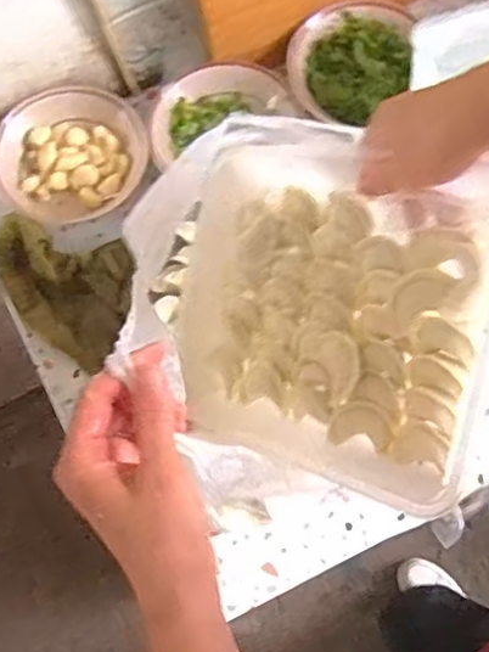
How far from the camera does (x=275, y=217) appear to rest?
59.5 centimetres

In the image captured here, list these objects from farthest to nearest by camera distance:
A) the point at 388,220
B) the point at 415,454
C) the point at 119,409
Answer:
the point at 388,220, the point at 415,454, the point at 119,409

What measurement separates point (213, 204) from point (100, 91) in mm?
264

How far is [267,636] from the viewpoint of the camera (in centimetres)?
135.6

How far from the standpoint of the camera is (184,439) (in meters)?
0.413

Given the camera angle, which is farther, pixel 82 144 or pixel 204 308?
pixel 82 144

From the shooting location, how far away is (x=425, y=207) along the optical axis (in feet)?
1.722

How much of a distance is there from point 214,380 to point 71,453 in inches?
10.90

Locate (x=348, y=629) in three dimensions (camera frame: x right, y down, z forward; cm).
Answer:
(20.6, 60.1, 134.4)

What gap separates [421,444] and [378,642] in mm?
1011

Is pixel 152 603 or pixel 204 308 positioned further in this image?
pixel 204 308

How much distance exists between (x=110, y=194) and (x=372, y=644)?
1005 mm

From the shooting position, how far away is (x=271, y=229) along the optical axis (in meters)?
0.600

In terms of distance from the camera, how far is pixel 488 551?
1.371m

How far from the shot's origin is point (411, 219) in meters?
0.530

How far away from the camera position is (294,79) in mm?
838

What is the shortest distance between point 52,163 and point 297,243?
0.363 metres

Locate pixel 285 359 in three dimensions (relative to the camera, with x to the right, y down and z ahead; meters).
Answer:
(0.033, 0.028, 0.578)

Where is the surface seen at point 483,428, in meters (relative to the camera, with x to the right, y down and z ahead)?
(0.249, 0.107, 0.724)

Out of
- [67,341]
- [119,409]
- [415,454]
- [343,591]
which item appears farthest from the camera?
[343,591]

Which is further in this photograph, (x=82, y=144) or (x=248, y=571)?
(x=82, y=144)

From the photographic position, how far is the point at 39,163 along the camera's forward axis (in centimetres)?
82.7

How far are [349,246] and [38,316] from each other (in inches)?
15.02
